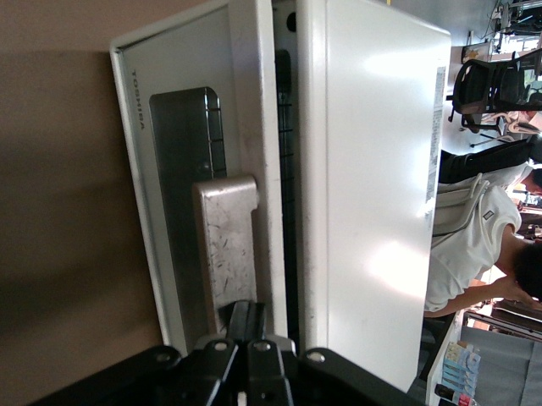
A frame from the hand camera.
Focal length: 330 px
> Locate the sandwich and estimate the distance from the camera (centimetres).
I can't see the sandwich here.
> The spot at pixel [176, 112] and the scratched silver bar handle at [225, 245]: which one is nearer to the camera?
the scratched silver bar handle at [225, 245]
> please estimate depth for the oven door at [174, 153]
In centimetres, please.
22 cm
> Has the spot at pixel [277, 99] got more than 8 cm of space between it and the camera? Return a boolean.
true
